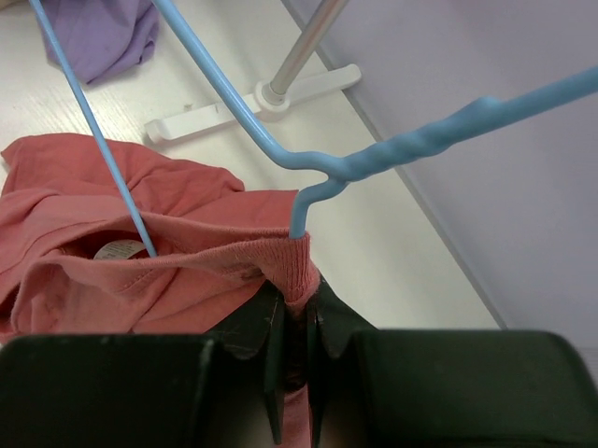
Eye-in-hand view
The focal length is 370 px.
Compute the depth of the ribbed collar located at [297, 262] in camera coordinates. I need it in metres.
It's roughly 0.106 m from the lens.
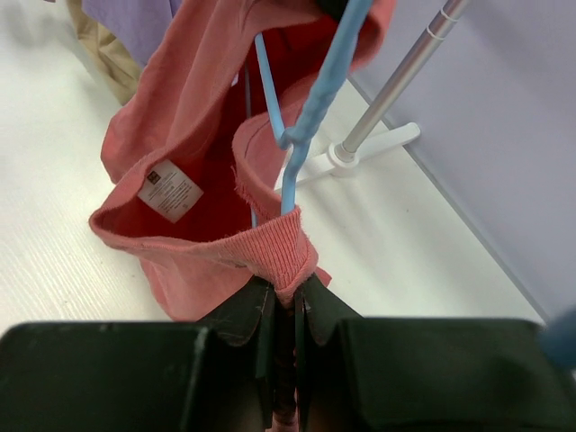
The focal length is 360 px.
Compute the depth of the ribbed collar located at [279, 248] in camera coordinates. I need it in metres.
It's roughly 0.106 m from the lens.
